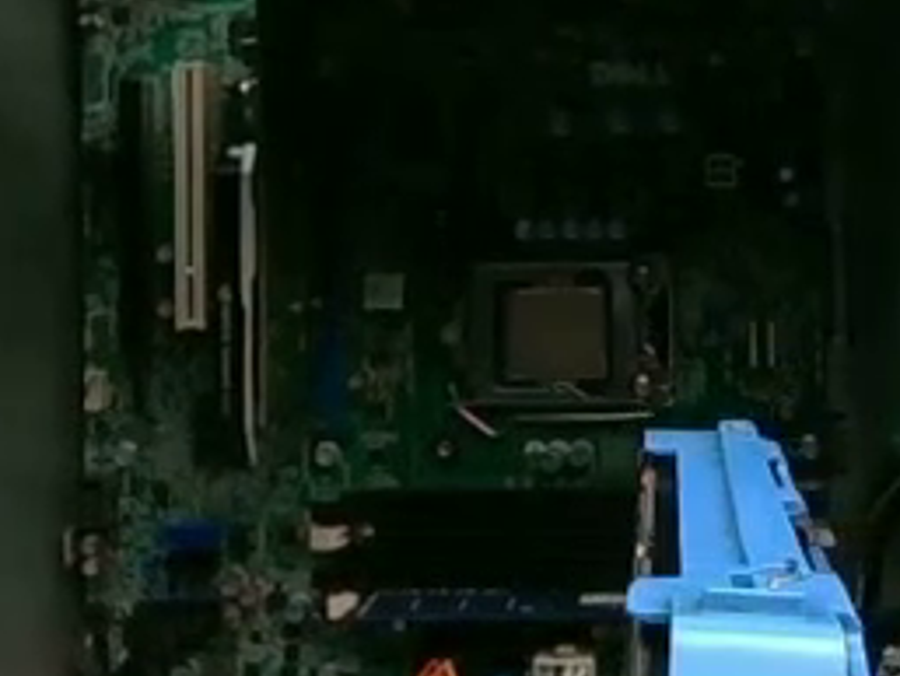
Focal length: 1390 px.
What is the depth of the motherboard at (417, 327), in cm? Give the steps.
True span ≈ 24.4 cm
Opposite edges: (85, 323), (830, 333)
Span in pixels = √((830 − 85)² + (333 − 323)²) = 745 px
Depth = focal length × true span / span in pixels = 1390 × 24.4 / 745 = 45.5 cm
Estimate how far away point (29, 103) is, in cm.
41.8
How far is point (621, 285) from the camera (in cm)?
44.7
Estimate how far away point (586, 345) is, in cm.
44.7
